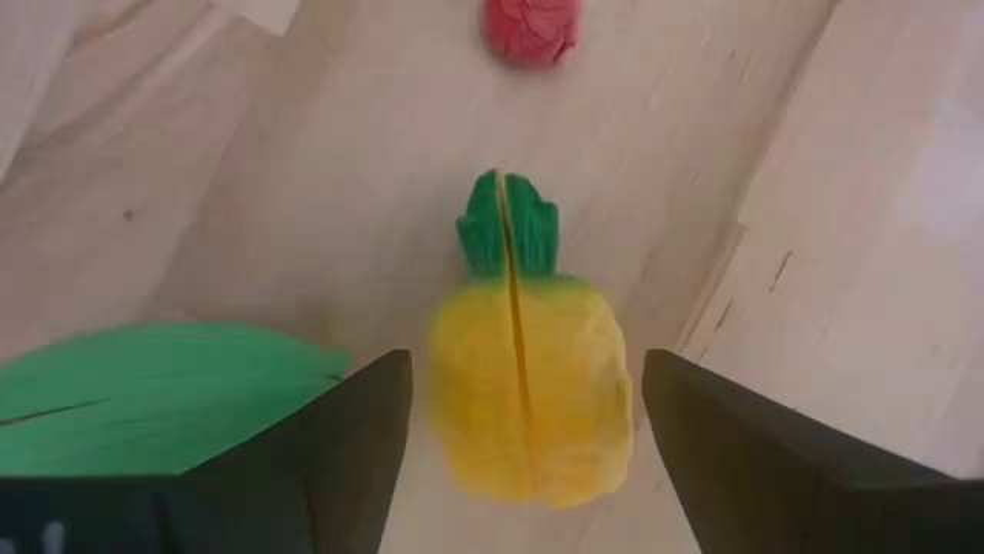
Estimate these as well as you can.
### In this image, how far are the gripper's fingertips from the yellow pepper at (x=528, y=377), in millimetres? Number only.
7

